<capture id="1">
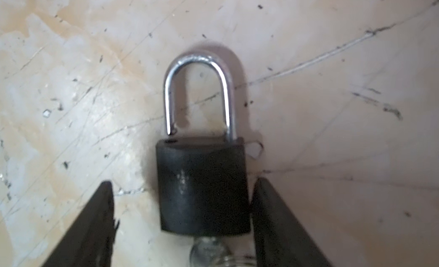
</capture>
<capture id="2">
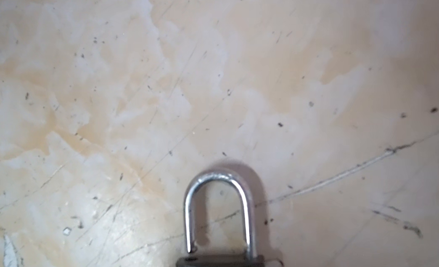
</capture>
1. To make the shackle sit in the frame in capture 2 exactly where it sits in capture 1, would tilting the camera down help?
yes
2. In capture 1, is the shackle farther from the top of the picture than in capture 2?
no
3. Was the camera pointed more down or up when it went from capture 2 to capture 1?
down
